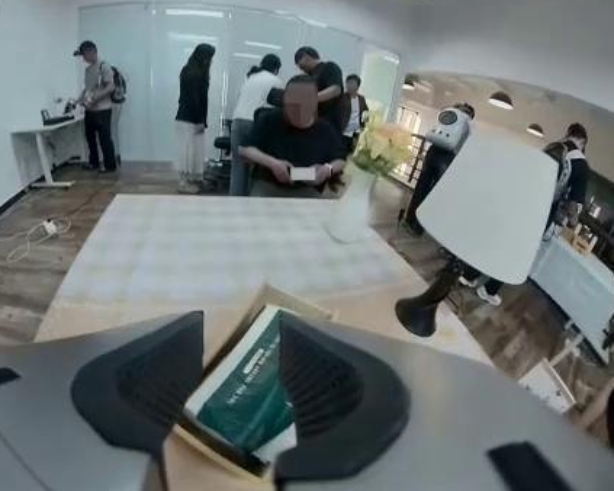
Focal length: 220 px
Which one is more in the foreground, the spot at pixel 97,164 or the spot at pixel 234,250? Answer in JSON.
=> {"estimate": "spot at pixel 234,250"}
Which one is more in the foreground, the spot at pixel 161,51 or the spot at pixel 257,34? Answer in JSON.
=> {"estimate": "spot at pixel 161,51"}
Which one is more in the foreground, the spot at pixel 109,172 or the spot at pixel 83,51? Answer in JSON.
=> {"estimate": "spot at pixel 83,51"}
Tell me if the spot at pixel 395,238 is beyond 5 feet from the camera. Answer in JSON.
=> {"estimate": true}
Based on this photo, what's the distance between the spot at pixel 234,250 and the spot at pixel 395,238 in feet? A rough figure will do. Answer in JSON.
=> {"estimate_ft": 7}
